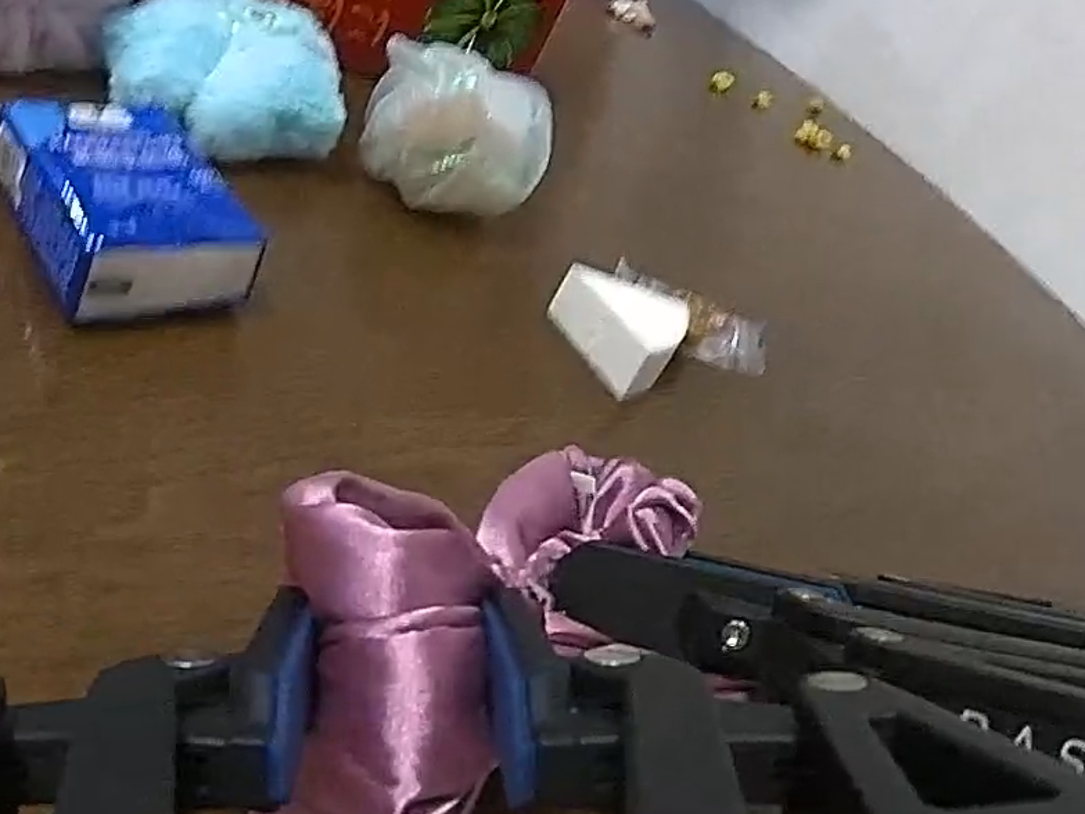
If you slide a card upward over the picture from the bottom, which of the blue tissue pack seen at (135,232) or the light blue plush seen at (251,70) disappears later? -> The light blue plush
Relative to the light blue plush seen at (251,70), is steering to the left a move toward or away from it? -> Toward
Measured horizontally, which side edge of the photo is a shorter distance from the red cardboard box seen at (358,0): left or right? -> Left
